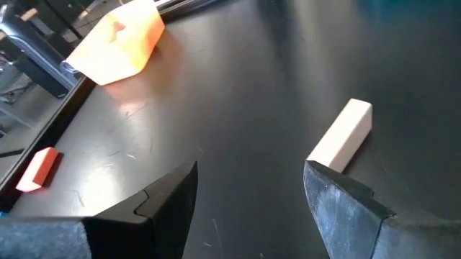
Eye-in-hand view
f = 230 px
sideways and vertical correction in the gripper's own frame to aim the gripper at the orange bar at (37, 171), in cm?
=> 28 cm to the left / 10 cm down
